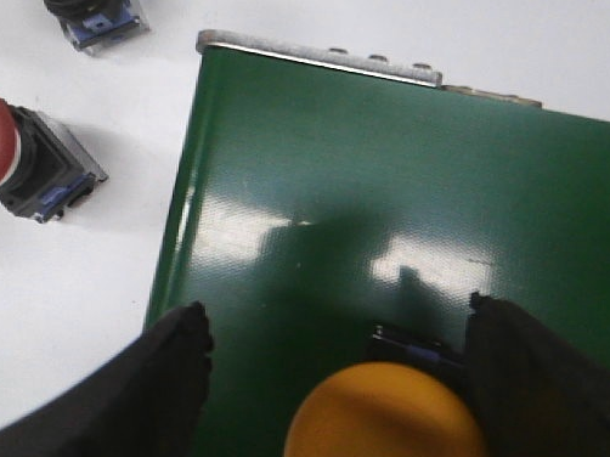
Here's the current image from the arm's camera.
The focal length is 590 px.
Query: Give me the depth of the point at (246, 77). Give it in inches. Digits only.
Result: 7.5
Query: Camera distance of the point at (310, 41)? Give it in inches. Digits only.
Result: 10.3
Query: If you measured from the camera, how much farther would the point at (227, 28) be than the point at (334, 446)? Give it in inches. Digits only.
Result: 5.9
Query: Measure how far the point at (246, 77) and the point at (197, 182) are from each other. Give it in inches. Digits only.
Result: 1.5
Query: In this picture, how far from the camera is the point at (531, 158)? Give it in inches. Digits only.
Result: 7.3
